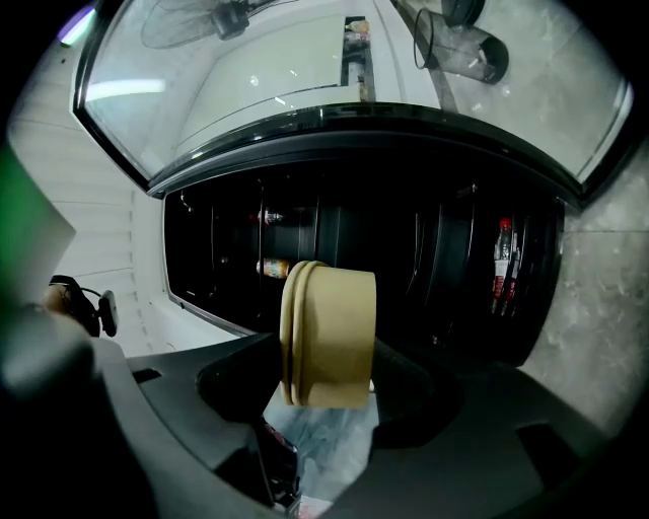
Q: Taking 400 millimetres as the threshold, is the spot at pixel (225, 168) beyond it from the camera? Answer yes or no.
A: No
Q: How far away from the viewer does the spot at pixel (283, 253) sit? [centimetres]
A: Approx. 57.3 centimetres
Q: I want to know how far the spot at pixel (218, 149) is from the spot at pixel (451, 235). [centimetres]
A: Approx. 47.7 centimetres
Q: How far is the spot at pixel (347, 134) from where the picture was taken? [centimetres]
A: Approx. 14.5 centimetres
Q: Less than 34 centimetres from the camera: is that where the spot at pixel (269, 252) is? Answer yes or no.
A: No
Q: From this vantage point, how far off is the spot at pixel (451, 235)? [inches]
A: Approx. 11.3 inches
